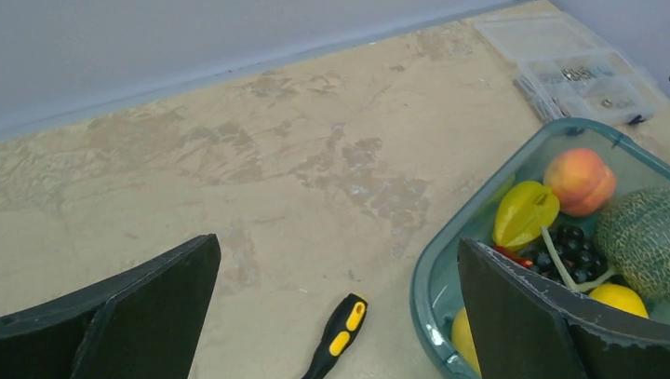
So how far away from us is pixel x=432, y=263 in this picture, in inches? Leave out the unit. 14.0
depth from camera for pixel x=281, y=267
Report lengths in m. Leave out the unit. 0.430
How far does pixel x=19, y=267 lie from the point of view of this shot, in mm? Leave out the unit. 412
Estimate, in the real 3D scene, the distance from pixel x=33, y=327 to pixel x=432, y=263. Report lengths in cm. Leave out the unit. 32.0
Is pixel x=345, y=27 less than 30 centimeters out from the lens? No.
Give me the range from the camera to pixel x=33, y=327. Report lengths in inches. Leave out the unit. 2.7
